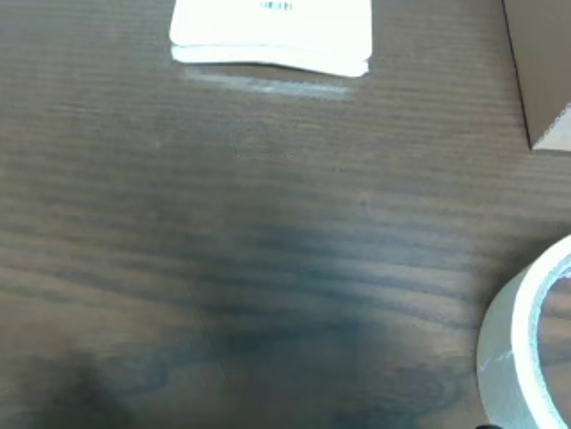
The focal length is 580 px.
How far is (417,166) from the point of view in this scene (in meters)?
0.225

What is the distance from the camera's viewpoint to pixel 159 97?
227mm

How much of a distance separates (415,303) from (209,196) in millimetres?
79

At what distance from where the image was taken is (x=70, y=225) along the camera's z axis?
7.69 inches

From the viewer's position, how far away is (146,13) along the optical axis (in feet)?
0.816

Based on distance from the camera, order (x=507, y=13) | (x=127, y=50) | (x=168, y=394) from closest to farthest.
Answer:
(x=168, y=394), (x=127, y=50), (x=507, y=13)

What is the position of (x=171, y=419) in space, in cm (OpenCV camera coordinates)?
(-3.4, 6.2, 16.8)

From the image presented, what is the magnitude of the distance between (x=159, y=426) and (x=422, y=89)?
0.536ft

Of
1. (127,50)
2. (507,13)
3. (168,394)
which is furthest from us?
(507,13)

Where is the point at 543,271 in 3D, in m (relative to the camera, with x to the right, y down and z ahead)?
(0.072, 0.017, 0.176)

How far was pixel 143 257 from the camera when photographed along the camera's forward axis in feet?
0.634

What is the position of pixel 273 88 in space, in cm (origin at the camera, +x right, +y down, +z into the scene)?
(-0.6, -5.0, 23.6)

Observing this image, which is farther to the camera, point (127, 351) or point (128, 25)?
point (128, 25)

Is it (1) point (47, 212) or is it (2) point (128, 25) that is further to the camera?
(2) point (128, 25)

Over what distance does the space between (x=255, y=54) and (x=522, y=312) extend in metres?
0.136

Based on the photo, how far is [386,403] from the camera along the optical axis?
180 mm

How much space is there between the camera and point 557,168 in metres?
0.232

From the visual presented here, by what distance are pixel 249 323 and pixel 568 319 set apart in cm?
10.3

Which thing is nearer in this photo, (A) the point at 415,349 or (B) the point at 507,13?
(A) the point at 415,349

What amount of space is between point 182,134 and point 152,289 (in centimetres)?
6.4

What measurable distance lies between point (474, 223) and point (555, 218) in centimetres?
2.9

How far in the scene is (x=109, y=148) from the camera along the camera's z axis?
0.213 m

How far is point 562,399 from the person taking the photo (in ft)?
0.615
